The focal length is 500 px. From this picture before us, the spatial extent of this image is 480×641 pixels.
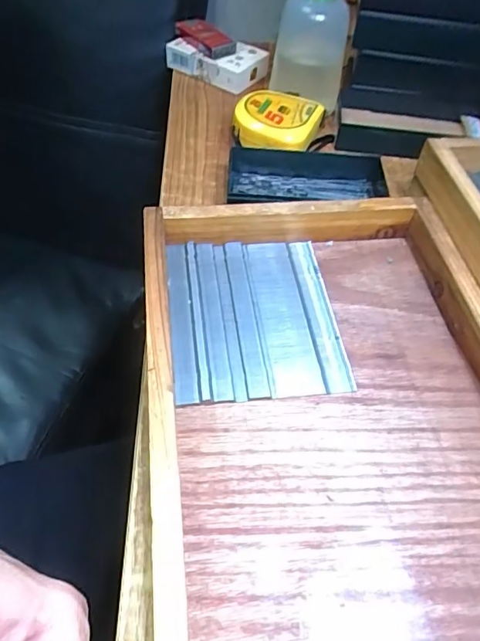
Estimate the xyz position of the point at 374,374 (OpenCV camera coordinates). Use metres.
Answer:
(0.079, 0.032, 0.293)

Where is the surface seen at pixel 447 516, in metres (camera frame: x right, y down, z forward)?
(0.102, 0.096, 0.244)

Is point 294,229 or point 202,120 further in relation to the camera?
point 202,120

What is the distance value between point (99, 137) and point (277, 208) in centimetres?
51.7

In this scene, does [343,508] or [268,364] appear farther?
[268,364]

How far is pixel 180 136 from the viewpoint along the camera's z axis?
442mm

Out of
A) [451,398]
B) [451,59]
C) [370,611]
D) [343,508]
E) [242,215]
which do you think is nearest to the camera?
[370,611]

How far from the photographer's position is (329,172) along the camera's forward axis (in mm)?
410

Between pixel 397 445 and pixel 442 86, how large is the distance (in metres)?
0.356

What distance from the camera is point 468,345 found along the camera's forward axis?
11.72 inches

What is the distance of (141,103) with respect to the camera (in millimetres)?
679

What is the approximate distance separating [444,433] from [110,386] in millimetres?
524

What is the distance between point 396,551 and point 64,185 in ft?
2.789

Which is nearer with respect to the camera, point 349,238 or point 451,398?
point 451,398

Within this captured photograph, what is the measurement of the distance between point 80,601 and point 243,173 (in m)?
0.318

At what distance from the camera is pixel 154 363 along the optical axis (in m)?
0.256

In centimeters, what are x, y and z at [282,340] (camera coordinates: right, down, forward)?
(2.6, 1.2, 30.4)

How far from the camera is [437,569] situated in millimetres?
229

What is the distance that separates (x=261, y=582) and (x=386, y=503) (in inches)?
2.85

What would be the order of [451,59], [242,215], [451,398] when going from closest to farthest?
[451,398], [242,215], [451,59]

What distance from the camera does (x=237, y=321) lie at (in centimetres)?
31.0

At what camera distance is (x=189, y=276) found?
0.329 meters

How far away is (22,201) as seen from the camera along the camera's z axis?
0.959 metres
